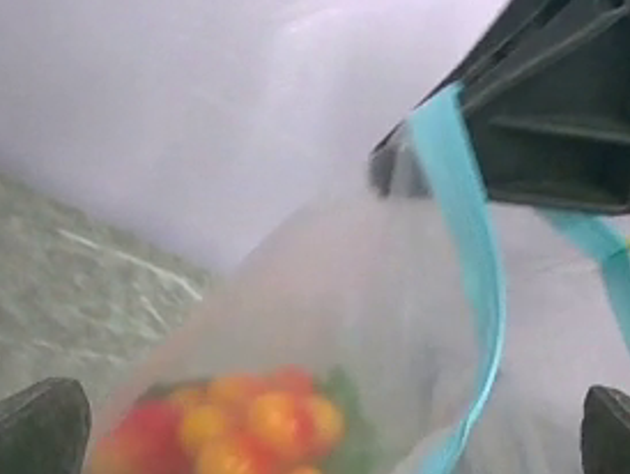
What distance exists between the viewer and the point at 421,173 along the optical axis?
0.820 ft

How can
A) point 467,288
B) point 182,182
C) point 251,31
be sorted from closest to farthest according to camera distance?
point 467,288 < point 251,31 < point 182,182

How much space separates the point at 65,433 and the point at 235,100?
57.7 centimetres

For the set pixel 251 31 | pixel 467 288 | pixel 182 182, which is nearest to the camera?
pixel 467 288

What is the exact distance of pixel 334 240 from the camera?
25.5 centimetres

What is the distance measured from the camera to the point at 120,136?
71.4 cm

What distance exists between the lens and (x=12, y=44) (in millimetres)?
680

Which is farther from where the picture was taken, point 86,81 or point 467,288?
point 86,81

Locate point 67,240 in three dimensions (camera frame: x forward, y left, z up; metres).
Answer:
(0.645, 0.173, -0.003)

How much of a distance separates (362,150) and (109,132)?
0.647 ft

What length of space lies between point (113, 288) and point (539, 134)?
0.424 meters

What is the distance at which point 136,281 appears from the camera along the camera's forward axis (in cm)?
64.9

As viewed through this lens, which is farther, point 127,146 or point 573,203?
point 127,146

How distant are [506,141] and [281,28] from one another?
0.447 meters

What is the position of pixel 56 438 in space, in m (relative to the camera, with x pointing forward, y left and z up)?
(0.137, 0.039, -0.031)

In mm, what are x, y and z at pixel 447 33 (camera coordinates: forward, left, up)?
(683, -100, 152)

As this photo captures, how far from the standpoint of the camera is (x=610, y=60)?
0.254 m

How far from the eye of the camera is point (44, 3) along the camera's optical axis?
667 millimetres

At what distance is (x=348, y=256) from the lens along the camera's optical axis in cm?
25.1

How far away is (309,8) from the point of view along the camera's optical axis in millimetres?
671

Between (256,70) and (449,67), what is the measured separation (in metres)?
0.147

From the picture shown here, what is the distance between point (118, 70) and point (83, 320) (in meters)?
0.210
